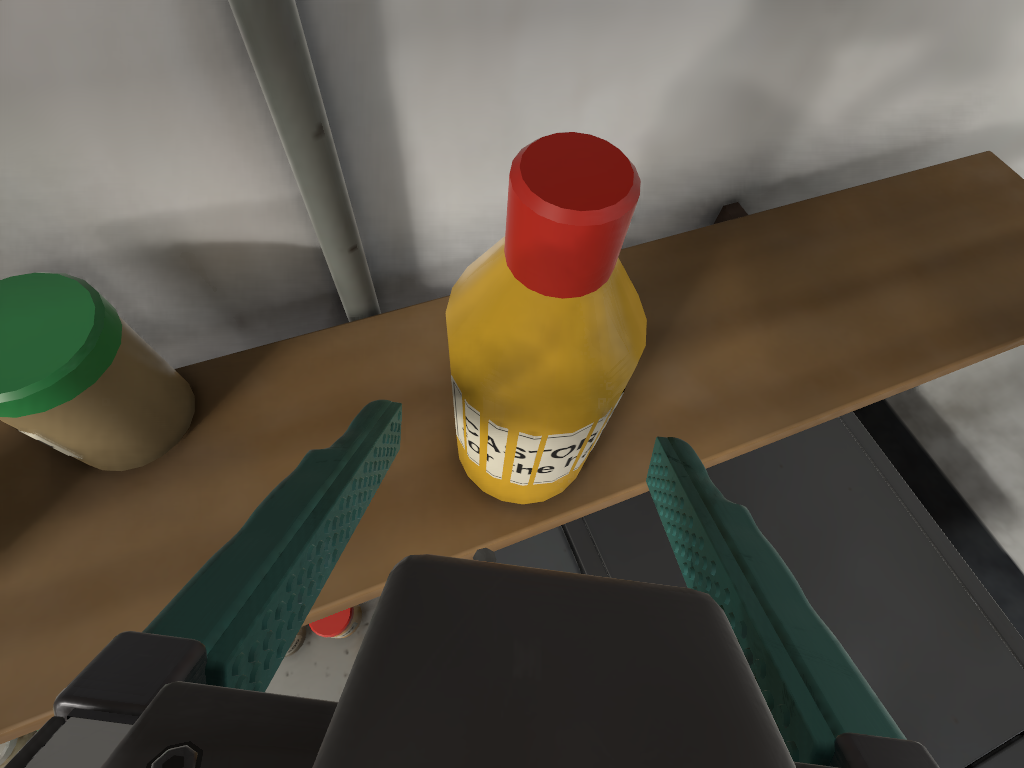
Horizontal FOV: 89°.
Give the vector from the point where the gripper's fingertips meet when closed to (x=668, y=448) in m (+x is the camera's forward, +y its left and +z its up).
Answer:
(-0.012, -0.043, -0.001)

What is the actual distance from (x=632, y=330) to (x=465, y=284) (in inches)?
1.90

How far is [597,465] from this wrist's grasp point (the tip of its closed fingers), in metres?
0.081

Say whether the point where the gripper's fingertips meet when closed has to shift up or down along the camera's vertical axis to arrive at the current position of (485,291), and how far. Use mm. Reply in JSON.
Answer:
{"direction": "up", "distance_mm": 43}

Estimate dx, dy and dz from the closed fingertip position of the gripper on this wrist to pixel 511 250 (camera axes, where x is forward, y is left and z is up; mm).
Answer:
(-47, 5, 50)

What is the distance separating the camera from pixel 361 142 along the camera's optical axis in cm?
21.7

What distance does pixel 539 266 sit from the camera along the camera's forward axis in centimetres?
11.6

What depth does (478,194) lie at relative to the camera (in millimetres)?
265

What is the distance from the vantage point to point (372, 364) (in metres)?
0.256

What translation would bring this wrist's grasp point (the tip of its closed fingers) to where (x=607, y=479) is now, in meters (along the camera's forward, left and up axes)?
(0.068, -0.039, -0.025)

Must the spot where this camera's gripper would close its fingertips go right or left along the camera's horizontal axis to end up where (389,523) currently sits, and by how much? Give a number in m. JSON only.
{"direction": "left", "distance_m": 0.057}

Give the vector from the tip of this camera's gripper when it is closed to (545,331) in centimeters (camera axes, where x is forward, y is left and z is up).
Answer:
(-3.9, -0.4, 3.2)

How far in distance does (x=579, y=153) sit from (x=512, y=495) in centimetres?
14.4

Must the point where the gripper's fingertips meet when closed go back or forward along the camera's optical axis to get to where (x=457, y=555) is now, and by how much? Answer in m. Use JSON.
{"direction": "forward", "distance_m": 0.048}

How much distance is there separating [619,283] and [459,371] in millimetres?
52

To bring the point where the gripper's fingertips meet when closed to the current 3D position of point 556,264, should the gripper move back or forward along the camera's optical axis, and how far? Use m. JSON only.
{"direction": "back", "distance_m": 0.054}

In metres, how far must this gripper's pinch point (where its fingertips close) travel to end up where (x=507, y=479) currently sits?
0.036

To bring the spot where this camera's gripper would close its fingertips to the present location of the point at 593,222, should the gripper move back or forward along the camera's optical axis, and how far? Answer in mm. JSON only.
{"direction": "back", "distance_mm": 65}

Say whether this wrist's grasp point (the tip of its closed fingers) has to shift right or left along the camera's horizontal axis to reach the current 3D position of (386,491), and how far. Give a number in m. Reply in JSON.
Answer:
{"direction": "left", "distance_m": 0.060}

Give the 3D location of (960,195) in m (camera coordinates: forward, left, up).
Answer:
(0.343, -0.298, 0.125)
